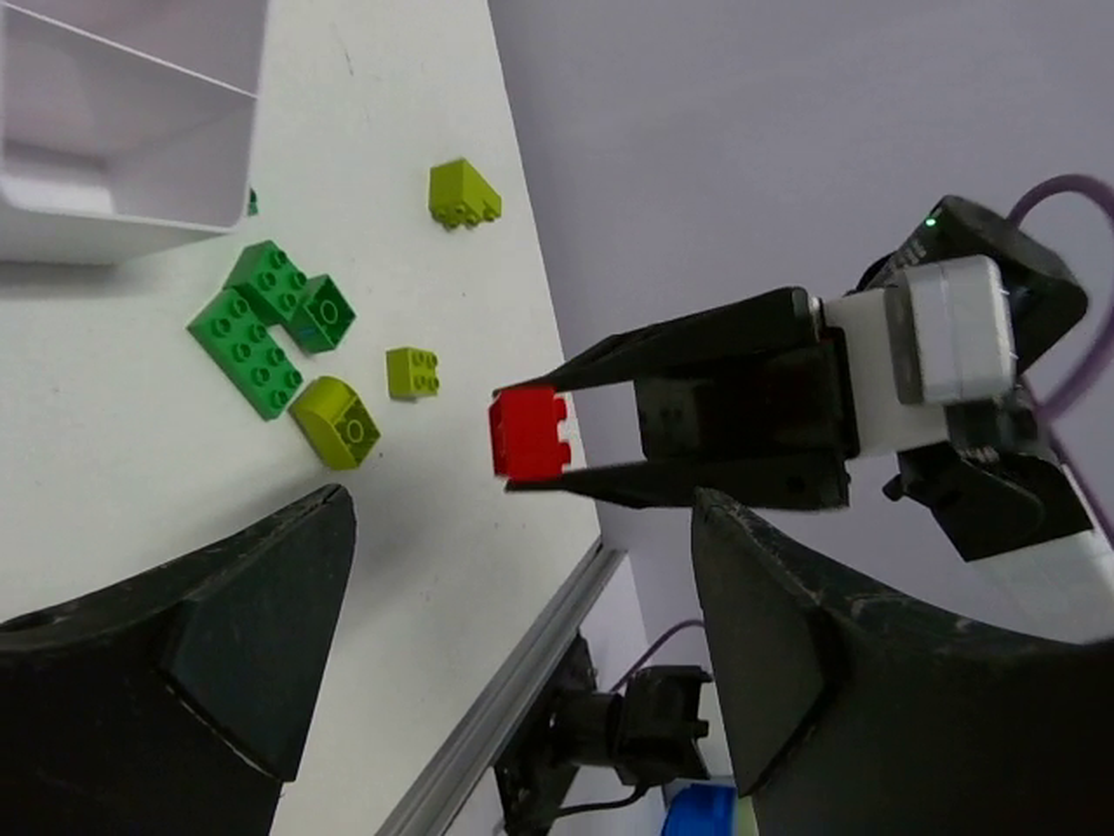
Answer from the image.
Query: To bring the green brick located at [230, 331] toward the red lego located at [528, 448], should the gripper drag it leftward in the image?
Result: no
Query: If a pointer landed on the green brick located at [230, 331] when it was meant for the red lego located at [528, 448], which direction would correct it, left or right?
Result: right
